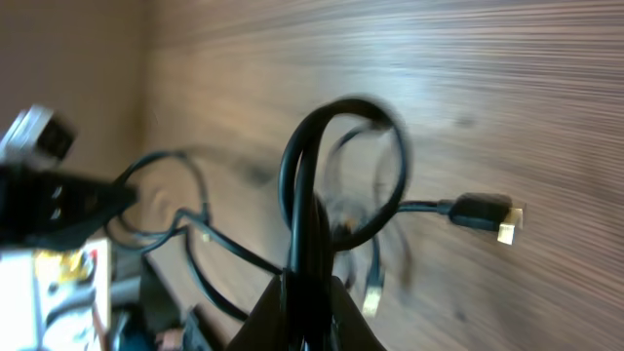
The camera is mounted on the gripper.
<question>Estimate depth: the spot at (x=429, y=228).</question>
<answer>approximately 24.6 cm</answer>
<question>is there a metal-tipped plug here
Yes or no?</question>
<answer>yes</answer>
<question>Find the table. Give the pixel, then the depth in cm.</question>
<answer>(x=439, y=58), 23.3 cm</answer>
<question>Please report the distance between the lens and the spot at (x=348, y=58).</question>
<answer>approximately 29.4 cm</answer>
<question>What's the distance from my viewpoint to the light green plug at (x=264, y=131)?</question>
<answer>I don't see the light green plug anywhere in the frame.</answer>
